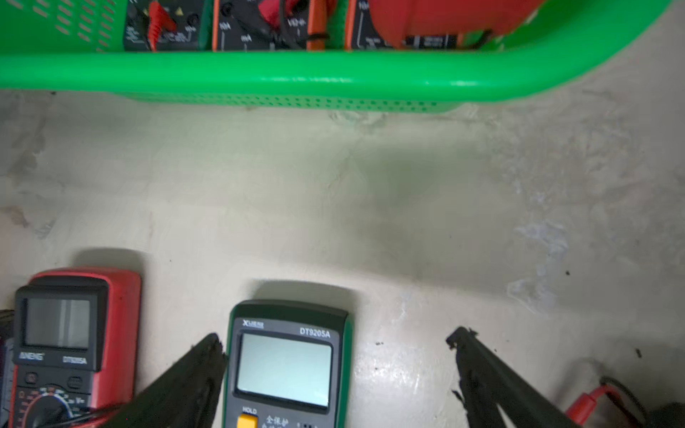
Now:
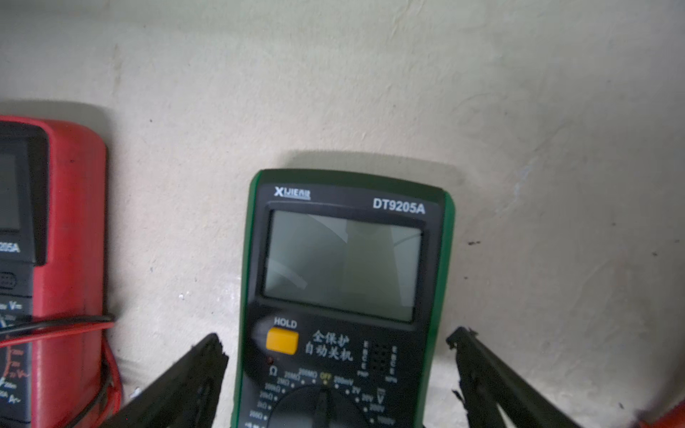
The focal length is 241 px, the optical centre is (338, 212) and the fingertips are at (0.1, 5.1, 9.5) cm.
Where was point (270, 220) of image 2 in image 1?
[240, 340]
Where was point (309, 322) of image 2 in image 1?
[264, 410]
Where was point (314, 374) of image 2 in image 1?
out of view
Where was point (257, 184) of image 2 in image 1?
[233, 316]
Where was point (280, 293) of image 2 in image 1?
[247, 389]
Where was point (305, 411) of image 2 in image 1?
out of view
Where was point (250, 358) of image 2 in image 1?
out of view
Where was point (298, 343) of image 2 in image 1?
[256, 424]
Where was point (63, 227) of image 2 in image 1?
[112, 344]
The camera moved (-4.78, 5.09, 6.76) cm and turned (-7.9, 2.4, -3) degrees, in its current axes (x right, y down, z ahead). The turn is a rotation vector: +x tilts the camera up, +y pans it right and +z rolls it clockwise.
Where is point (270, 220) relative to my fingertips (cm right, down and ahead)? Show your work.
Same point in image 1: (240, 340)
Lens distortion: small, but non-square pixels can throw off triangulation
Estimated depth: about 10.4 cm
Right of the camera = (x - centre x) * depth / focal length = (270 - 338) * 10.4 / 241 = -2.9 cm
Down from the camera = (y - centre y) * depth / focal length = (220 - 212) * 10.4 / 241 = 0.3 cm
From the fingertips = (right, down, depth) - fingertips = (-2.9, 0.3, 10.4) - (0.1, 5.1, 9.5) = (-3.0, -4.8, 0.9) cm
Would closing now pinch that exact spot? no
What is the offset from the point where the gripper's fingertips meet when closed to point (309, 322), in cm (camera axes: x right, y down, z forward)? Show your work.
Same point in image 1: (264, 410)
Lens distortion: small
With the camera's turn undone = (264, 410) rotated by (7.9, -2.4, 3) degrees = (252, 358)
Shift in x = 252 - 309 = -57 px
Pixels from centre = 252 - 338 = -86 px
Depth = (focal length * move right - pixels from centre * move ahead) / shift = (241 * (-4.78) - (-86) * 6.76) / (-57) = (-1151.98 - (-581.36)) / (-57) = -570.62 / (-57) = 10.0 cm
Right of the camera: about -1.2 cm
Down from the camera: about 4.3 cm
From the fingertips = (right, down, depth) - fingertips = (-1.2, 4.3, 10.0) - (0.1, 5.1, 9.5) = (-1.3, -0.8, 0.5) cm
Would closing now pinch that exact spot? maybe
